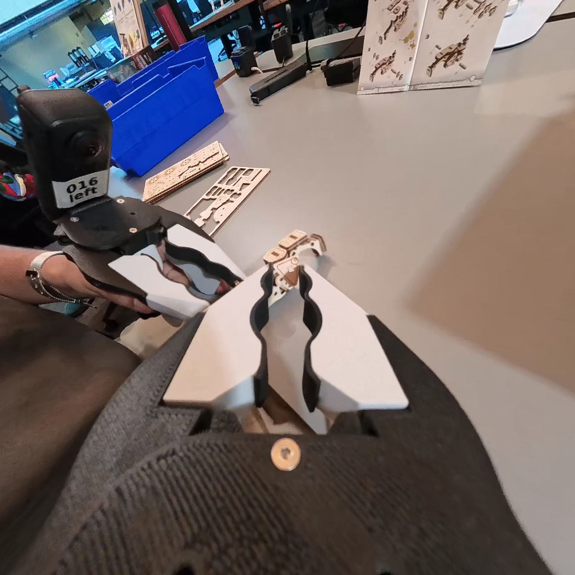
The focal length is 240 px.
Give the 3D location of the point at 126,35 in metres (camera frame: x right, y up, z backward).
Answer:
(-0.678, 1.061, -1.017)

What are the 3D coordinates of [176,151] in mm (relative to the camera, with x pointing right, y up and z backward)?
(-257, 313, -558)

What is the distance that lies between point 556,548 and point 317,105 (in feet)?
1.809

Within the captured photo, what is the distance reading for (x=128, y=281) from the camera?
0.578 ft

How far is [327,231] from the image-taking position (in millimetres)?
250

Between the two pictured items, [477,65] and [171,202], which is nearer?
[477,65]

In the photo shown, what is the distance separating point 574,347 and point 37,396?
1.216 ft

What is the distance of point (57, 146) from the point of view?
0.149m

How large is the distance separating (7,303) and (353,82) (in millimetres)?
588

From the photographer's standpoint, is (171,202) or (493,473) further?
(171,202)

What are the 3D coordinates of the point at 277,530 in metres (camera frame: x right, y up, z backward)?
(-0.002, -0.041, -0.040)

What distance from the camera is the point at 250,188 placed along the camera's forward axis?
347 mm

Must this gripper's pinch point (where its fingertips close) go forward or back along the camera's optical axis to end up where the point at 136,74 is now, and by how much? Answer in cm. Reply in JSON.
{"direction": "forward", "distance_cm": 67.3}

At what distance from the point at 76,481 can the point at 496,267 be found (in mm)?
233

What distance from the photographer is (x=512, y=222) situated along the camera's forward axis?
186mm

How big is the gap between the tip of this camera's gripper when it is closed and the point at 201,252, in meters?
0.096

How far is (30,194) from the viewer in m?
0.805

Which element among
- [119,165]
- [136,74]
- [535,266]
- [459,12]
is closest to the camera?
[535,266]

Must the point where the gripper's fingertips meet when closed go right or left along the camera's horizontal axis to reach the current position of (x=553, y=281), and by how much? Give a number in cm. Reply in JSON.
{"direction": "right", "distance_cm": 17.0}

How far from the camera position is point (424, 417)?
0.060 m

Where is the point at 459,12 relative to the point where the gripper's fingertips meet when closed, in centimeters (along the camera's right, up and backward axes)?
(20.4, 31.1, -13.3)

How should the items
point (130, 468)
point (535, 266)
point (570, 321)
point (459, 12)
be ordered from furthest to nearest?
point (459, 12)
point (535, 266)
point (570, 321)
point (130, 468)

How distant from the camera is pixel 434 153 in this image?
0.850 ft

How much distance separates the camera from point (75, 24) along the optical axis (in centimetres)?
421.5

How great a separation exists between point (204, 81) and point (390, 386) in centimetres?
70.9

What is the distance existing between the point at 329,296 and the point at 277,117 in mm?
495

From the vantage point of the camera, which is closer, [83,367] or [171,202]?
[83,367]
